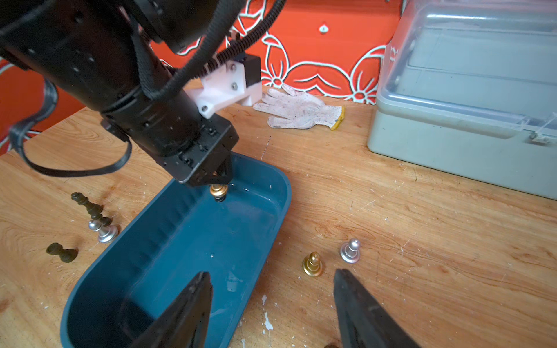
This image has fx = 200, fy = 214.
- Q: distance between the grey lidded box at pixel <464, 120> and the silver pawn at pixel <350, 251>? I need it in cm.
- Roughly 22.0 cm.
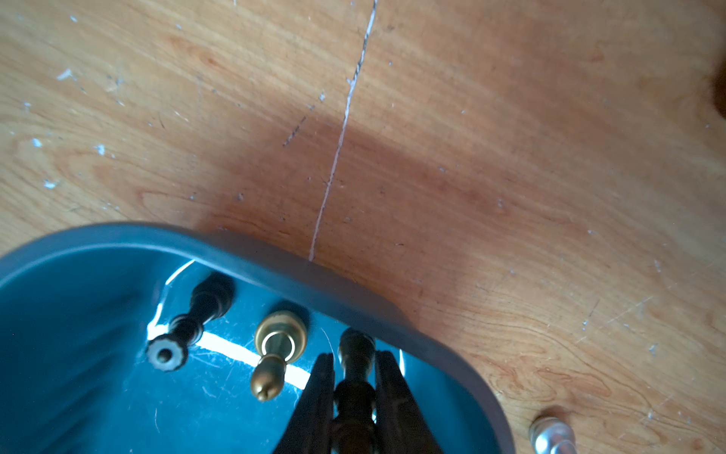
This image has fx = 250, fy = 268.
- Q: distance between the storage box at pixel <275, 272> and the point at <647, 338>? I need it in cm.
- Roughly 22.8 cm.
